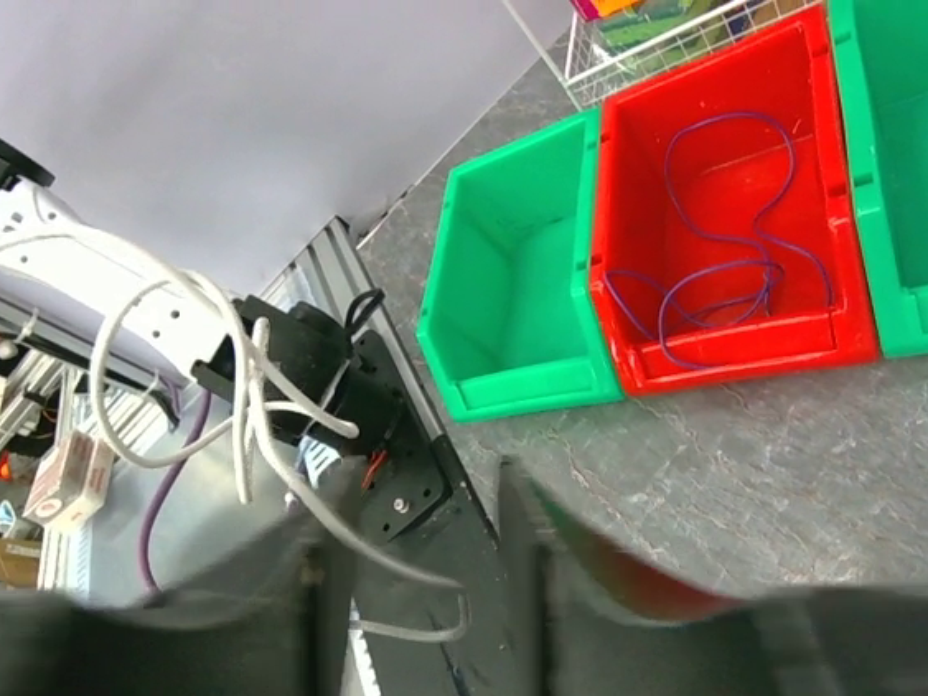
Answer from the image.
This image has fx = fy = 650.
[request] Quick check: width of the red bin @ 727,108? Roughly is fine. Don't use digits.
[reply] twelve centimetres
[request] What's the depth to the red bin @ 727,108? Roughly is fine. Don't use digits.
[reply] thirty-seven centimetres
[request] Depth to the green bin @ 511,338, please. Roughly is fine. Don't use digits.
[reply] forty-six centimetres
